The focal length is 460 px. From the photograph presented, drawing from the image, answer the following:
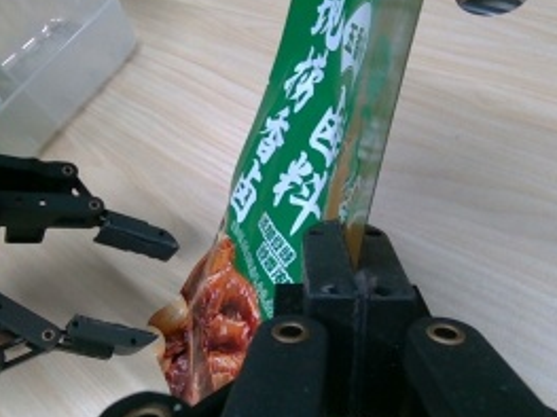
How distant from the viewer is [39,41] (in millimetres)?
459

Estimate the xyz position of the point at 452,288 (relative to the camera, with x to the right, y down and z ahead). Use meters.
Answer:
(0.088, 0.041, 0.228)

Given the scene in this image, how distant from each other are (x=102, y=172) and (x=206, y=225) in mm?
106

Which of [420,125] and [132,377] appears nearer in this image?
[132,377]

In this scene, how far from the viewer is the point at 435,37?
32.1 centimetres

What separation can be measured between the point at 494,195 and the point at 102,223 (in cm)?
20.9

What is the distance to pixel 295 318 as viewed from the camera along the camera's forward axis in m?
0.074

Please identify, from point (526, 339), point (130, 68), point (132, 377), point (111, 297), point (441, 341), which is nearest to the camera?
point (441, 341)

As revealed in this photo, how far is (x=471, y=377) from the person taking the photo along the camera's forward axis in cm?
5.9

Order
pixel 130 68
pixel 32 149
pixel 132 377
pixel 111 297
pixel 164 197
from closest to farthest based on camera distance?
pixel 132 377, pixel 111 297, pixel 164 197, pixel 32 149, pixel 130 68

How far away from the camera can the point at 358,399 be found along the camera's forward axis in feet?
0.259

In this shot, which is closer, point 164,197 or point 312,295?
point 312,295

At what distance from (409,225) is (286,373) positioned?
0.204 m

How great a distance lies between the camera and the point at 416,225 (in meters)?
0.251

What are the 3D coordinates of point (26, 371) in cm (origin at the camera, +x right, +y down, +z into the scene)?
(-14.9, 9.7, 27.3)

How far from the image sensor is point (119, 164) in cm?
34.2

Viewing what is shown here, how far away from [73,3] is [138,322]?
331mm

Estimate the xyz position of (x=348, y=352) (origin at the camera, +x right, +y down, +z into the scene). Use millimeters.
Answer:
(12, 25, 78)

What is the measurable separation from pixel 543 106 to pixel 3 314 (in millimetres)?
301

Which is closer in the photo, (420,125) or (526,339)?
(526,339)

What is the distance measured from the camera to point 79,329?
21.4 centimetres

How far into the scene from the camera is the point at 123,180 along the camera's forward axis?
33.1 cm

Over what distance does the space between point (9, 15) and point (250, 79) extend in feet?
0.840
